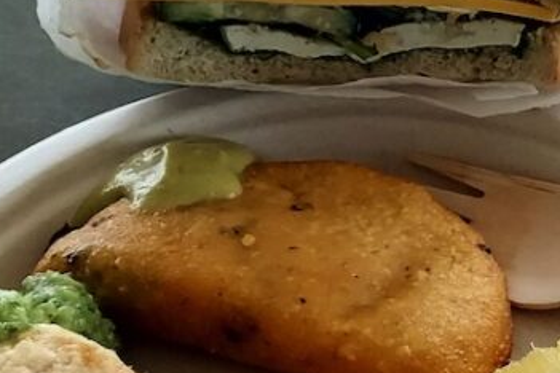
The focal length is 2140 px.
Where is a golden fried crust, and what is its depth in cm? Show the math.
Position in the image: (310, 282)
Edge pixels: (58, 239), (509, 316)
Size in the image = √((509 − 58)² + (316 − 239)²) = 458 px
Actual size ≈ 9.4 cm
Depth = focal length × actual size ÷ size in the image = 2140 × 9.4 ÷ 458 = 43.9 cm
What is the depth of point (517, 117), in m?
0.474
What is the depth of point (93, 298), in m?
0.441
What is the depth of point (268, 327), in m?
0.435
